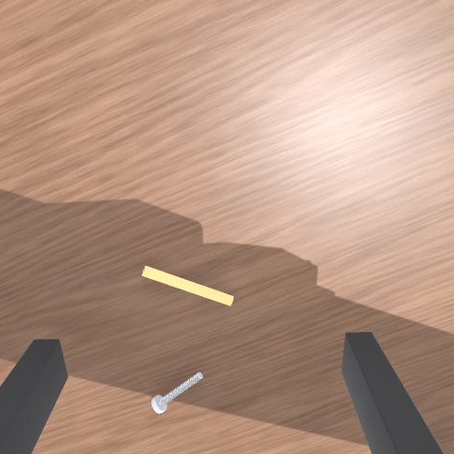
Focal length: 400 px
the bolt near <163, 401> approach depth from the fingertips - 1.3 cm
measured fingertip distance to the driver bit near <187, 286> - 2.5 cm
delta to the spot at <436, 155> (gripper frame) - Right by 7.9 cm, up by 6.7 cm, forward by 2.1 cm
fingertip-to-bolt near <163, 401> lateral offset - Left by 1.8 cm
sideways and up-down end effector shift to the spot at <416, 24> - Right by 6.4 cm, up by 10.7 cm
